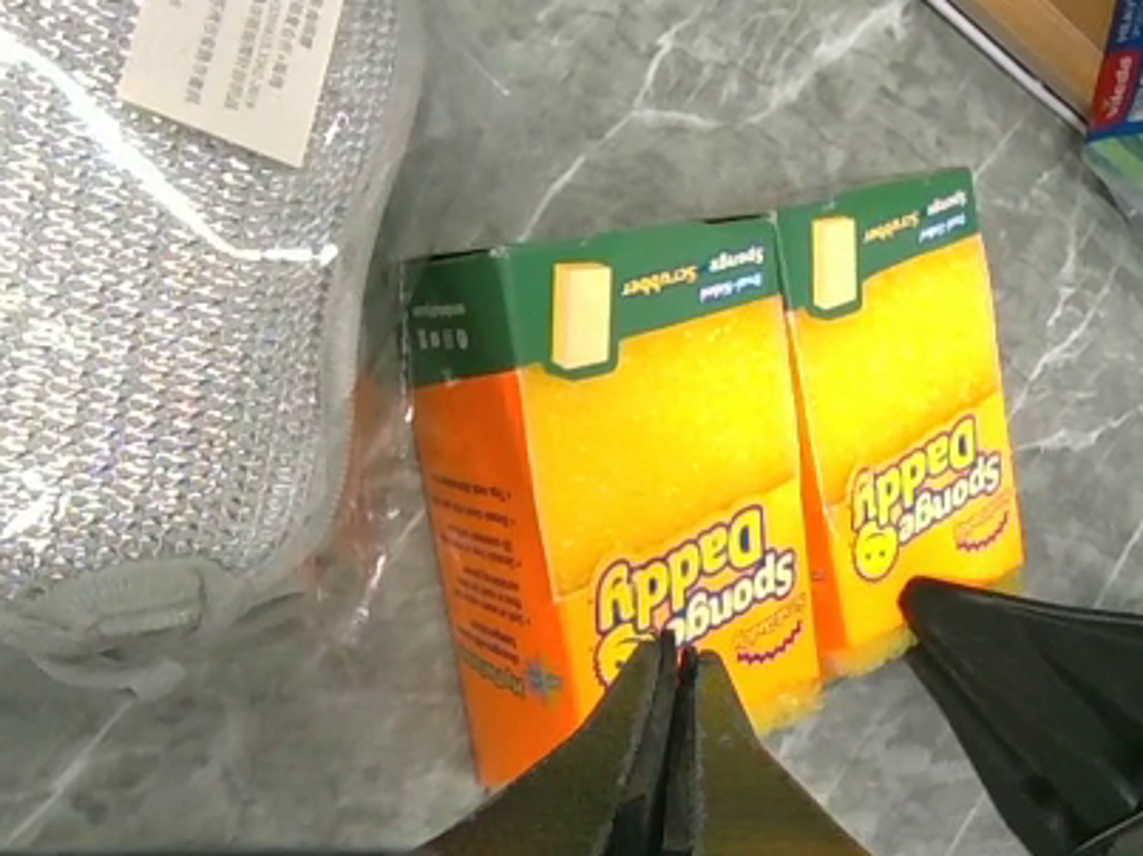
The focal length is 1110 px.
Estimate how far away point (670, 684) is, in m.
0.128
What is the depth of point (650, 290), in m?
0.238
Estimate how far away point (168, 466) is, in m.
0.193
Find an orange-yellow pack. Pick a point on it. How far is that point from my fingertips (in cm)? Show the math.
Where the fingertips would meet: at (683, 672), depth ~ 14.9 cm
Orange-yellow pack: at (886, 276), depth ~ 28.3 cm
Ahead = object depth - fingertip depth = 28.3 - 14.9 = 13.4 cm
Right of the fingertips ~ 4.6 cm
Down from the fingertips ~ -8.5 cm
Total distance = sqrt(ahead**2 + right**2 + down**2) = sqrt(13.4**2 + 4.6**2 + (-8.5)**2) = 16.5 cm
